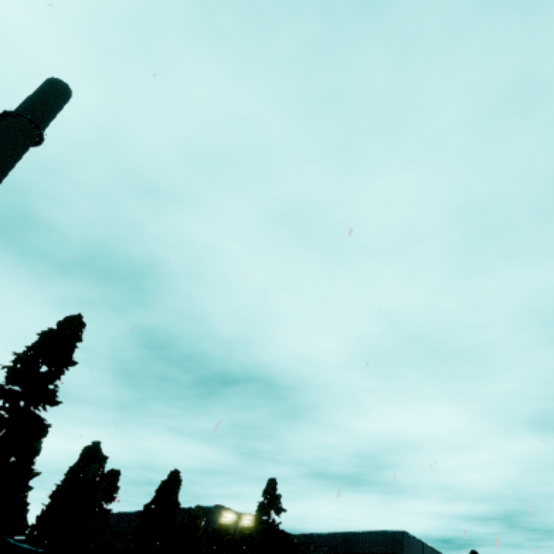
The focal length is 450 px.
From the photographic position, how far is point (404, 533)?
59002mm

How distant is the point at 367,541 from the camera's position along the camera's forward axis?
60.7 meters

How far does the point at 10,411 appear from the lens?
26.3m

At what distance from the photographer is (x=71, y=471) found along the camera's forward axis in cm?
4850

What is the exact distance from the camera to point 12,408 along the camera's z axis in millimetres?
28669

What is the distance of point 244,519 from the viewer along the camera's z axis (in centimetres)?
3434

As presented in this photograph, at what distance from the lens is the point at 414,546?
61357 mm

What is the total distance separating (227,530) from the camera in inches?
1847
